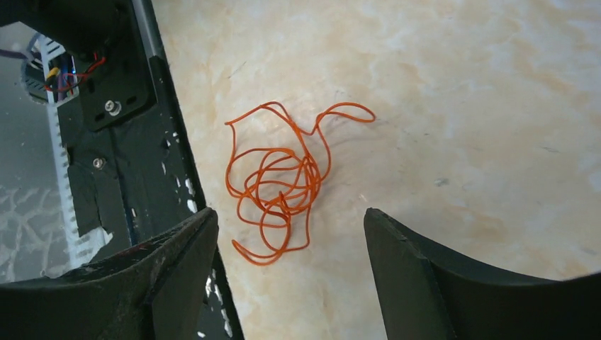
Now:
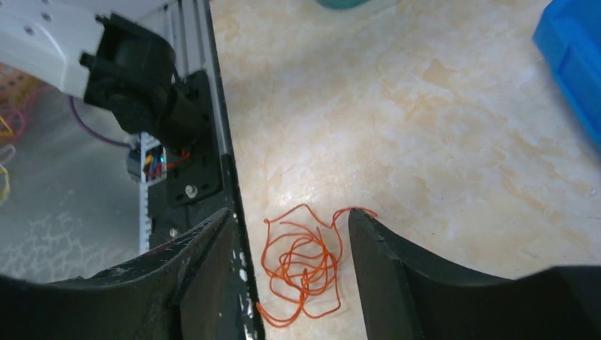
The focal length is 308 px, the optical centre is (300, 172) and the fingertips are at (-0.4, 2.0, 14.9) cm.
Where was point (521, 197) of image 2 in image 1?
[539, 78]
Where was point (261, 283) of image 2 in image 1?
[224, 211]
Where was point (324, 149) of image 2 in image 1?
[284, 39]
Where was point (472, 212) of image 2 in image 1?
[475, 103]
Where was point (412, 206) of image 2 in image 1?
[400, 102]
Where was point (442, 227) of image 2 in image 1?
[438, 124]
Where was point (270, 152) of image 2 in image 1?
[213, 49]
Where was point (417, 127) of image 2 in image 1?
[403, 0]
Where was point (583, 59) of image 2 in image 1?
out of view
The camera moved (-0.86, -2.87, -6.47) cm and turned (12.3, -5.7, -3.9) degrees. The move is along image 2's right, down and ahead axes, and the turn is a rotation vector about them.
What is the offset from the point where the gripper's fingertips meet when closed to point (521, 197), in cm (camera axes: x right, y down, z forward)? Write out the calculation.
Same point in image 1: (539, 78)
Lens distortion: small
With the camera's turn undone = (539, 78) rotated by (-12.3, 5.7, 3.9) degrees = (586, 160)
Parallax in x = 586 - 521 = 65 px
Pixels from centre = 586 - 300 = 286 px
Depth = (focal length * move right - pixels from centre * move ahead) / parallax = (308 * (-0.86) - 286 * (-6.47)) / 65 = (-264.88 - (-1850.42)) / 65 = 1585.54 / 65 = 24.4 cm
Right of the camera: about 17.8 cm
Down from the camera: about 2.0 cm
Offset = (right, down, depth) - fingertips = (17.8, 2.0, 24.4) - (-0.4, 2.0, 14.9) = (18.2, 0.0, 9.5) cm
Would closing now pinch that exact spot? no
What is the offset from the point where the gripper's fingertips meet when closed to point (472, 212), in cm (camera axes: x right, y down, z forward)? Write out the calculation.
Same point in image 1: (475, 103)
Lens distortion: small
With the camera's turn undone = (475, 103) rotated by (-12.3, 5.7, 3.9) degrees = (516, 182)
Parallax in x = 516 - 472 = 44 px
Pixels from centre = 516 - 300 = 216 px
Depth = (focal length * move right - pixels from centre * move ahead) / parallax = (308 * (-0.86) - 216 * (-6.47)) / 44 = (-264.88 - (-1397.52)) / 44 = 1132.64 / 44 = 25.7 cm
Right of the camera: about 14.5 cm
Down from the camera: about 3.5 cm
Offset = (right, down, depth) - fingertips = (14.5, 3.5, 25.7) - (-0.4, 2.0, 14.9) = (14.9, 1.5, 10.8) cm
Would closing now pinch that exact spot? no
